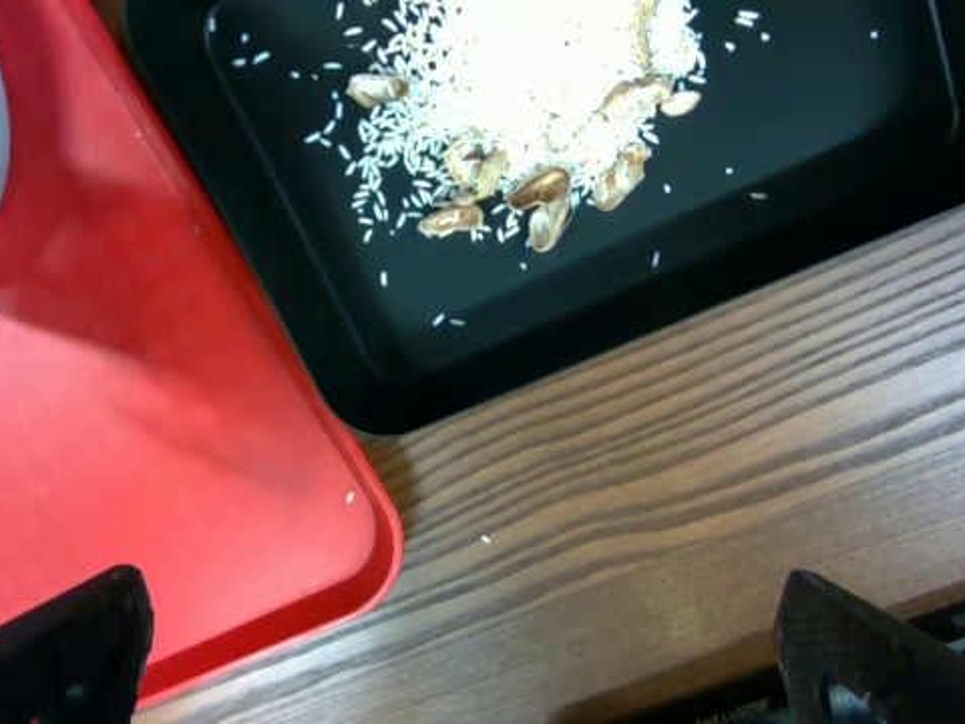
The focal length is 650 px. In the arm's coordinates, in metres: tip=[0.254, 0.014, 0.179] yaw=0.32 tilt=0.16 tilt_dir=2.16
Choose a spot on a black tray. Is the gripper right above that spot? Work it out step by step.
Black tray: at (867, 127)
Where the gripper would land: (483, 320)
Gap right in the image ≈ 0.145 m
Gap up in the image ≈ 0.078 m
Image right, in the arm's axes = (cos(yaw), sin(yaw)) = (cos(0.32), sin(0.32)) = (0.949, 0.315)
Image up, in the arm's axes = (-sin(yaw), cos(yaw)) = (-0.315, 0.949)
Move = gap right * image right + gap up * image up = 0.145 * (0.949, 0.315) + 0.078 * (-0.315, 0.949) = (0.113, 0.120) m
New position = tip + move = (0.254, 0.014) + (0.113, 0.120) = (0.367, 0.134) m
Length of the move = sqrt(0.113^2 + 0.120^2) = 0.165 m
Lined up (within 0.02 m)? 0.165 >= 0.02, so no
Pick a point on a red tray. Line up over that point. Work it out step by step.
Red tray: at (153, 453)
Where the gripper would land: (483, 320)
Gap right in the image ≈ -0.154 m
Gap up in the image ≈ -0.068 m
Image right, in the arm's axes = (cos(yaw), sin(yaw)) = (cos(0.32), sin(0.32)) = (0.949, 0.315)
Image up, in the arm's axes = (-sin(yaw), cos(yaw)) = (-0.315, 0.949)
Move = gap right * image right + gap up * image up = -0.154 * (0.949, 0.315) + (-0.068) * (-0.315, 0.949) = (-0.125, -0.113) m
New position = tip + move = (0.254, 0.014) + (-0.125, -0.113) = (0.129, -0.099) m
Length of the move = sqrt((-0.125)^2 + (-0.113)^2) = 0.169 m
Already lined up (within 0.02 m)? 0.169 >= 0.02, so no
